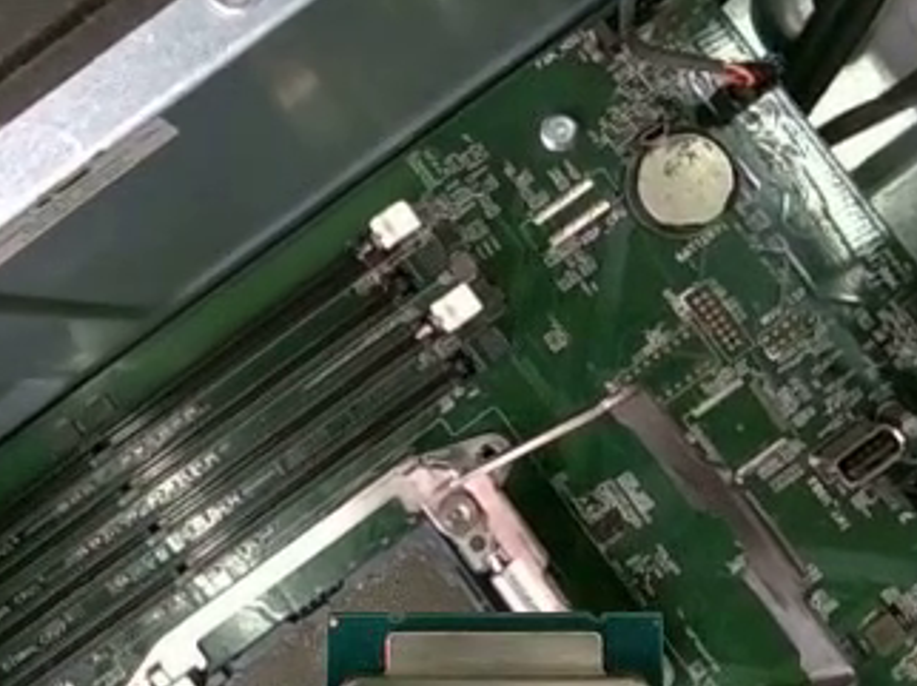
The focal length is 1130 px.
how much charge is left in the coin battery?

i can't tell its charge from a photo.

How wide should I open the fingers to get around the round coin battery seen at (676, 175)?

~0.022 m

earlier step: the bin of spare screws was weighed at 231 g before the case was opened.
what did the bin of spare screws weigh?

it weighed 231 g.

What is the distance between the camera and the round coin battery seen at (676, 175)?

~0.233 m

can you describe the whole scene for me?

it's a close look inside a computer, with a green circuit board running diagonally across the view. long dark memory slots with white end clips are on the left, and a round silver coin battery sits near the top right. a processor is at the bottom edge, near an open socket with a metal frame and lever.

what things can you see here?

green circuit board, coin battery, memory slots, cpu socket, processor chip, metal lever, cables

